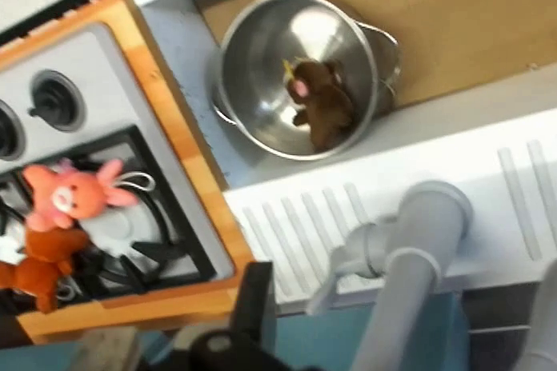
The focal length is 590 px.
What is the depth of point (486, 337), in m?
0.375
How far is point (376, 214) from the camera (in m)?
0.423
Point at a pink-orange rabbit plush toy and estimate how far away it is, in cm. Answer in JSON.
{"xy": [74, 192], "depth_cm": 43.8}
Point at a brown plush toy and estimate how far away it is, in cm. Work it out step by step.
Position in the image: (316, 90)
Opposite edges: (313, 61), (329, 148)
Apparent size = sqrt((329 - 313)^2 + (148 - 61)^2) = 88 px
Actual size ≈ 6.8 cm
Depth = focal length * actual size / apparent size = 590 * 6.8 / 88 = 45.6 cm
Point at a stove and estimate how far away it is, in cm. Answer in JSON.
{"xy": [60, 108], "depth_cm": 44.1}
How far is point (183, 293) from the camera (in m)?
0.520
